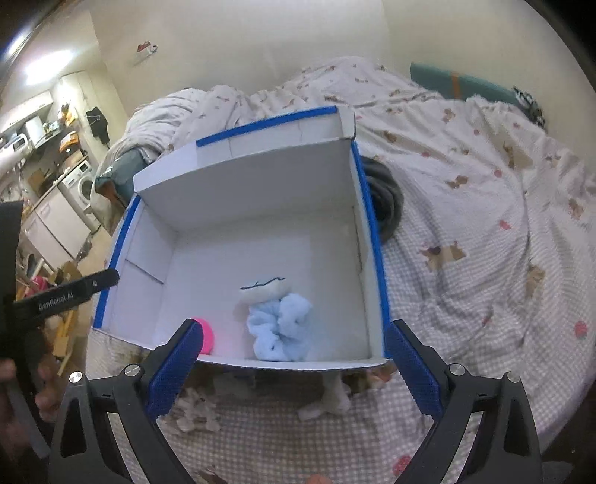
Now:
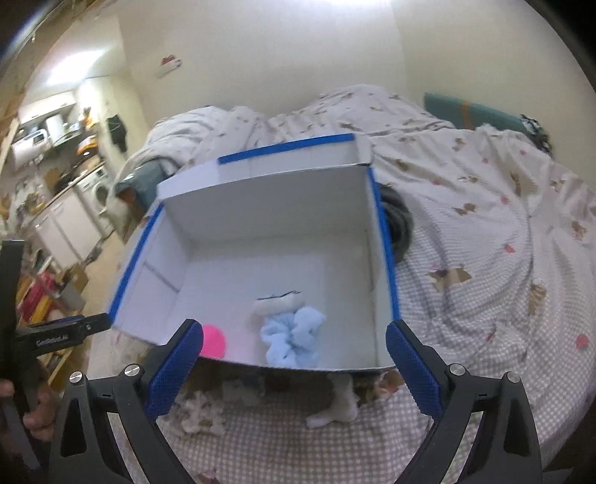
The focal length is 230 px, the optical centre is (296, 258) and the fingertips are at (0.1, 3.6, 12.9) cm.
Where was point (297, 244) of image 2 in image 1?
[281, 226]
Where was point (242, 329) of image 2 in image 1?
[229, 320]
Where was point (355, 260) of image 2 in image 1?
[342, 239]
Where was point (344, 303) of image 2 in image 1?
[331, 286]
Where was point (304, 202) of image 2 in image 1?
[285, 182]
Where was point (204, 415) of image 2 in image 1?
[198, 412]
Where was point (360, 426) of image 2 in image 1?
[353, 417]
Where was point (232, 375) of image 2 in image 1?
[223, 370]
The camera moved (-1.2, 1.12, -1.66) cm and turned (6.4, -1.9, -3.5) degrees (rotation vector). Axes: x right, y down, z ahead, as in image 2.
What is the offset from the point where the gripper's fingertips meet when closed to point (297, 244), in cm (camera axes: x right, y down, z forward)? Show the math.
Same point in image 1: (281, 226)
Lens distortion: small
Without the rotation = (281, 226) rotated by (-6.4, 1.9, 3.5) degrees = (290, 251)
Parallax in x = 290 - 297 = -7 px, too small to triangulate
Estimated depth ≈ 36.8 cm
Right of the camera = (x - centre x) × depth / focal length = (297 - 296) × 36.8 / 230 = 0.2 cm
Down from the camera = (y - centre y) × depth / focal length = (244 - 258) × 36.8 / 230 = -2.2 cm
From the fingertips = (right, down, depth) - fingertips = (0.2, -2.2, 36.8) - (0.1, 3.6, 12.9) = (0.1, -5.8, 23.9) cm
Between the fingers? no
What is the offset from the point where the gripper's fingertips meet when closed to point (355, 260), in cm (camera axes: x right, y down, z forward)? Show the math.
Same point in image 1: (342, 239)
Lens distortion: small
Without the rotation = (342, 239) rotated by (-6.4, 1.9, 3.5) degrees = (350, 268)
Parallax in y = 268 - 260 = 8 px, too small to triangulate
Estimated depth ≈ 32.7 cm
Right of the camera ≈ 8.7 cm
Down from the camera ≈ 0.3 cm
From the fingertips = (right, down, depth) - fingertips = (8.7, 0.3, 32.7) - (0.1, 3.6, 12.9) = (8.6, -3.3, 19.8) cm
Between the fingers? no
